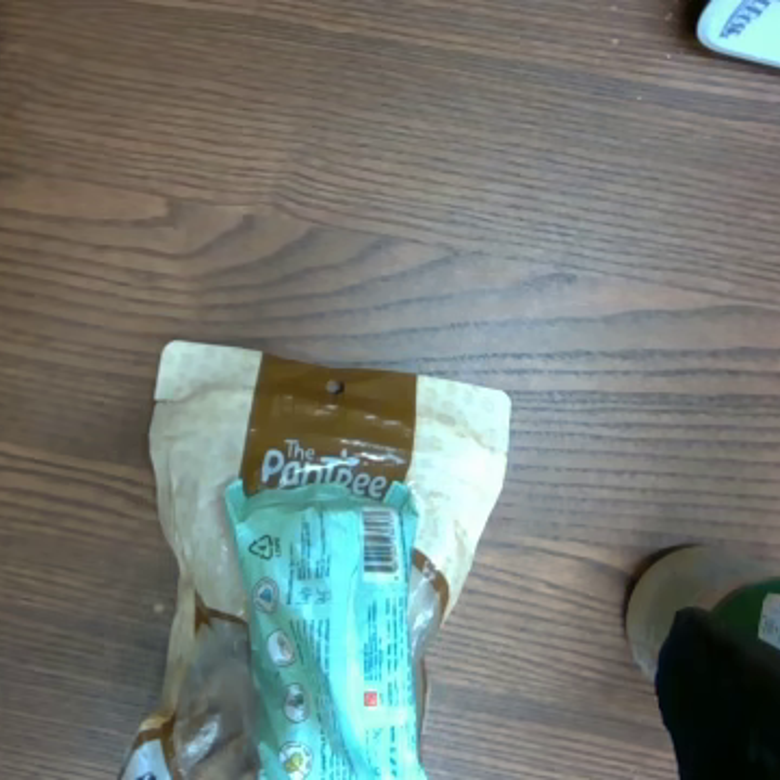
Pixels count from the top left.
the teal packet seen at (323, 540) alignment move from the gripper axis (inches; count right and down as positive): 0.2, 3.7
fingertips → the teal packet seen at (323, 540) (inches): 6.8
